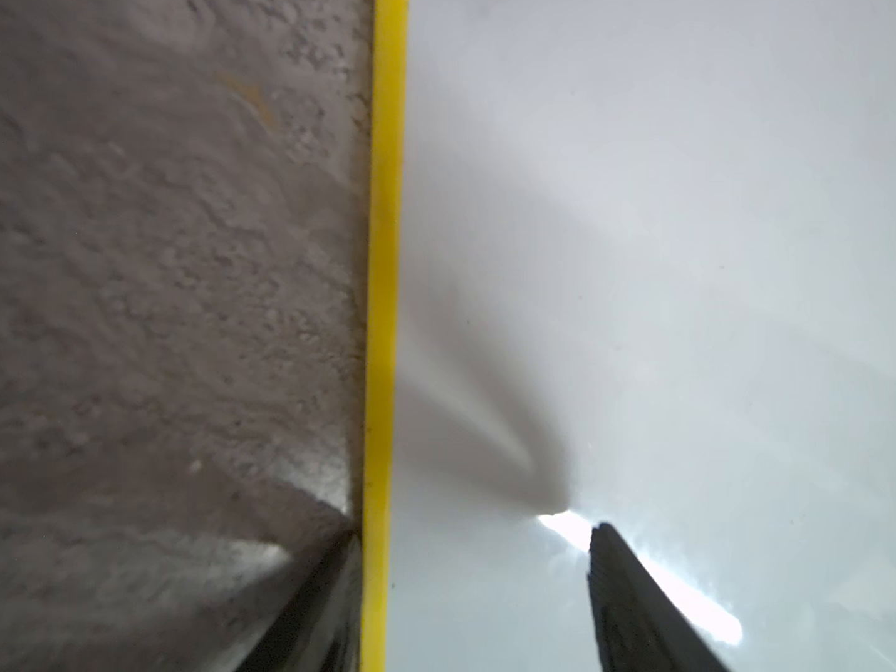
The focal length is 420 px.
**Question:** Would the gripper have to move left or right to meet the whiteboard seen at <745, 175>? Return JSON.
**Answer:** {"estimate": "right"}

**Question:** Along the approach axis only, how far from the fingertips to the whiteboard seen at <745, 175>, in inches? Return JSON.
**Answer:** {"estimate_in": 1.5}

